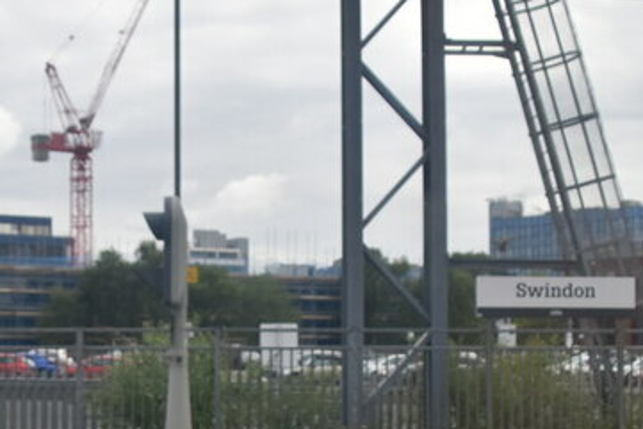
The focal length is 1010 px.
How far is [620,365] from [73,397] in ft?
23.5

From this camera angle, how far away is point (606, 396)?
13.8 m

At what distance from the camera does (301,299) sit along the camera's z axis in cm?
4576

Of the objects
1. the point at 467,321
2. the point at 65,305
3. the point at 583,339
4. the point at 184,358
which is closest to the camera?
the point at 184,358

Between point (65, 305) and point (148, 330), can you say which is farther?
point (65, 305)

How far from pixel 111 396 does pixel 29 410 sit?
3.53 ft

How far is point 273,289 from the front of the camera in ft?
133

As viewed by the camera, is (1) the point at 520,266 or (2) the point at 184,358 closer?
(2) the point at 184,358

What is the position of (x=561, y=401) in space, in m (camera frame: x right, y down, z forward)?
(3.15, 2.49, 13.66)

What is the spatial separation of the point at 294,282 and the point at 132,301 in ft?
40.2

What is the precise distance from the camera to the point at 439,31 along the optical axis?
15180 mm

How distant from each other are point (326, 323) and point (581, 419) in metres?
33.8

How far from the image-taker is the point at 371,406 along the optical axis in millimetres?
13339

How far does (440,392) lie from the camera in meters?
13.4

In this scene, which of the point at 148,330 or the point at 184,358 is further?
the point at 148,330

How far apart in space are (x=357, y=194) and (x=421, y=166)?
1.06 metres

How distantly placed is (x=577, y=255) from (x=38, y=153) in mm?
54337

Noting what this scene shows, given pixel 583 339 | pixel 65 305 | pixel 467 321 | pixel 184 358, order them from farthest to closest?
pixel 65 305 → pixel 467 321 → pixel 583 339 → pixel 184 358

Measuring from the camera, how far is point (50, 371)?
12.8 meters

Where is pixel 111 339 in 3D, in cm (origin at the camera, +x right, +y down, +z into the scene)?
(-346, 206, 1625)

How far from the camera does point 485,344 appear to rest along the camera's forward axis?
44.7 feet

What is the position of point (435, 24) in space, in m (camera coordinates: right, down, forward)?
(1.62, -2.76, 15.17)

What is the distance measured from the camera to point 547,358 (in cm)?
1375
